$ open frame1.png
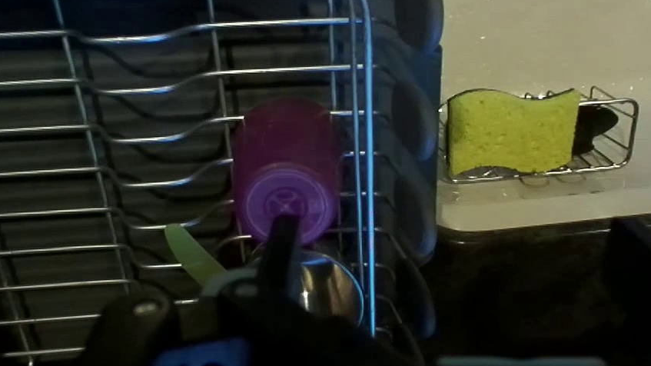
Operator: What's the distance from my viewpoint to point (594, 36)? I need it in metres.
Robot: 0.64 m.
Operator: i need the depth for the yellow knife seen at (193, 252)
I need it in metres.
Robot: 0.37 m.
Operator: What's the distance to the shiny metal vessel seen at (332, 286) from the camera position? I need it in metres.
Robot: 0.39 m.
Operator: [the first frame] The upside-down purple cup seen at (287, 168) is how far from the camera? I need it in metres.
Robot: 0.30 m.
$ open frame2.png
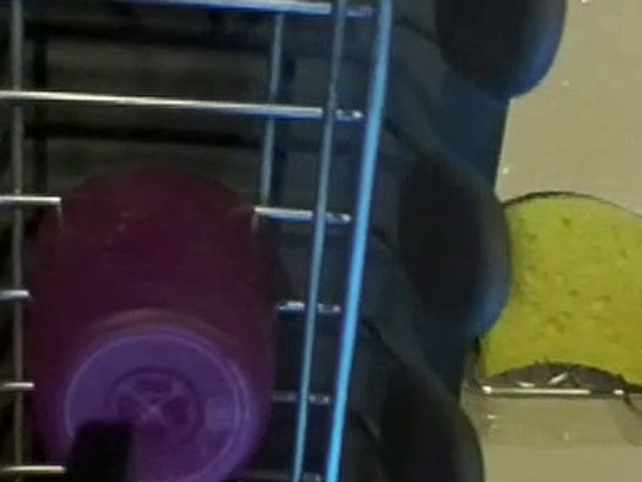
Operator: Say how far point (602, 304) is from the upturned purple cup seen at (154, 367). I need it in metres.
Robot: 0.27 m.
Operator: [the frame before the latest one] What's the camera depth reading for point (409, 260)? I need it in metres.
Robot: 0.37 m.
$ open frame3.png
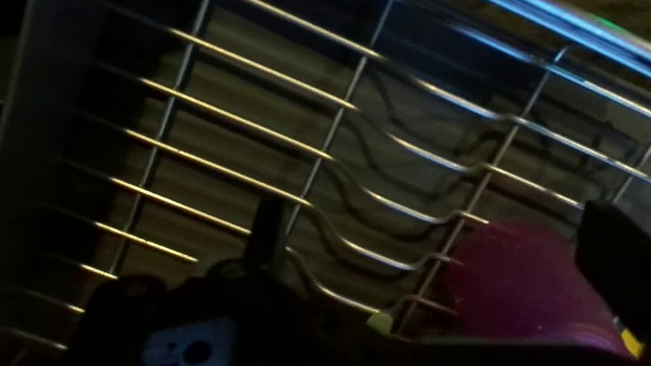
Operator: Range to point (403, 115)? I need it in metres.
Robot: 0.31 m.
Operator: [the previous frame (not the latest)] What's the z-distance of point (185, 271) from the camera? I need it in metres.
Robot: 0.31 m.
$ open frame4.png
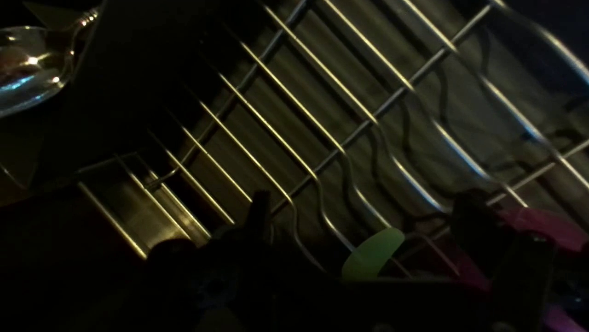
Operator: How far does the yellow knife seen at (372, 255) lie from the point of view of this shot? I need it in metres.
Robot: 0.21 m.
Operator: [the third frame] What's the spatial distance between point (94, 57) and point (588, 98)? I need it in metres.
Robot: 0.27 m.
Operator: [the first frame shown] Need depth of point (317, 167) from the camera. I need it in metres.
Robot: 0.31 m.
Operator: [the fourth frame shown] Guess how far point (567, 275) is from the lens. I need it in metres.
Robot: 0.11 m.
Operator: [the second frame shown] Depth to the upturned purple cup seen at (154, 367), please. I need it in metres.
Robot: 0.29 m.
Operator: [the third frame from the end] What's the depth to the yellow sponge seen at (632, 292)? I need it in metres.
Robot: 0.51 m.
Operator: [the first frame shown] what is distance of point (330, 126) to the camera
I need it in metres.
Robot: 0.36 m.
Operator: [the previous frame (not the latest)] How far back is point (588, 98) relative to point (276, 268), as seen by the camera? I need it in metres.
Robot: 0.18 m.
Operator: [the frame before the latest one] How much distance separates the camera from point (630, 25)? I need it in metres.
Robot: 0.32 m.
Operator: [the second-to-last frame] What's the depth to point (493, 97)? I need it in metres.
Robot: 0.30 m.
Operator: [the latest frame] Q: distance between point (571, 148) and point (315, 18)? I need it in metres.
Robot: 0.18 m.
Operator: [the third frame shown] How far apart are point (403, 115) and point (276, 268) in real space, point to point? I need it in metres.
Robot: 0.20 m.
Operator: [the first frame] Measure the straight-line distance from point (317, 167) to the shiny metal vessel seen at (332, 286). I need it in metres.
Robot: 0.11 m.
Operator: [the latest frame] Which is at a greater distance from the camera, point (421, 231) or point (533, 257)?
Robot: Point (421, 231).
